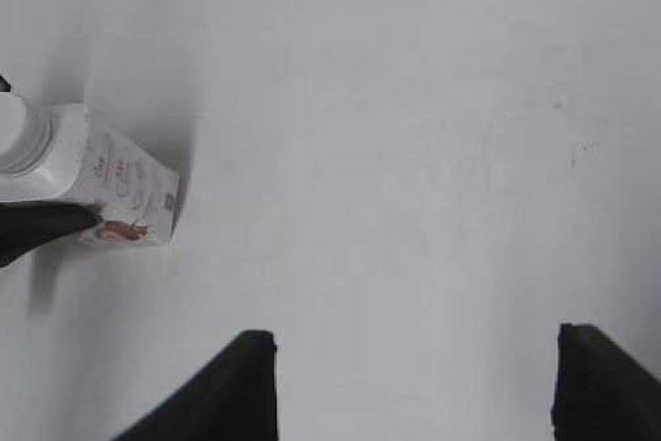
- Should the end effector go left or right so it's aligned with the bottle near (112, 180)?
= left
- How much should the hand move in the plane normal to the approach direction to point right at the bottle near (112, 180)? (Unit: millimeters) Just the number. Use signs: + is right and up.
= [-165, -46]
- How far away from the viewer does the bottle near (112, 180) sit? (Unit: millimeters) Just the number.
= 362
